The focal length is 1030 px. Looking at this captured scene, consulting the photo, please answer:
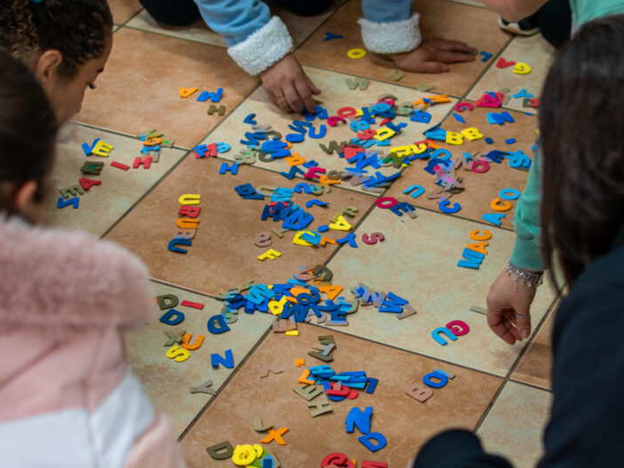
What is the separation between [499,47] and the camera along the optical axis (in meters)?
2.76

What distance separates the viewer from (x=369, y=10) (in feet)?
8.76

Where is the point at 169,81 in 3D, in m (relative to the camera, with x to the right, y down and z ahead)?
(-0.37, -0.39, 2.68)

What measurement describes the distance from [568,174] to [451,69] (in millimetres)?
1752

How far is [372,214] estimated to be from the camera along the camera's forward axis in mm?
2197

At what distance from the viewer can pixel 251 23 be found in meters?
2.55

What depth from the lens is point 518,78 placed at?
2.62 m

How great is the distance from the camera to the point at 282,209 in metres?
2.21

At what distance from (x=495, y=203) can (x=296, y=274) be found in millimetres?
479

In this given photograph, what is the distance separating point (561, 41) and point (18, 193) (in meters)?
1.91

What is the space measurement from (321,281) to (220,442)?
1.42ft

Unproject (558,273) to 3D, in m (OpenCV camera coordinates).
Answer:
(0.48, 0.08, 2.02)

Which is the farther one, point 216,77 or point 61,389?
point 216,77

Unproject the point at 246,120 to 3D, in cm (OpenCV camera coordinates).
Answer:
(-16, -28, 251)

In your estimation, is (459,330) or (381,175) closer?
(459,330)

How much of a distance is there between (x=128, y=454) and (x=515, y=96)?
184cm

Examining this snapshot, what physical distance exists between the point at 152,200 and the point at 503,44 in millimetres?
1086

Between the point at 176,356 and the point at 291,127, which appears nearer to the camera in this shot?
the point at 176,356

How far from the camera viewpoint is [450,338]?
1.89 metres

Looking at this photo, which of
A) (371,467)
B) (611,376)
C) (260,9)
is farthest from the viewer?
(260,9)

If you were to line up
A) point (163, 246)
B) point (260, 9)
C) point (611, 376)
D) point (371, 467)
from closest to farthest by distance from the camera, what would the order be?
1. point (611, 376)
2. point (371, 467)
3. point (163, 246)
4. point (260, 9)

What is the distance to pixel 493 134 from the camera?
2.43 m

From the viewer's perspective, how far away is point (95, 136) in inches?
97.7
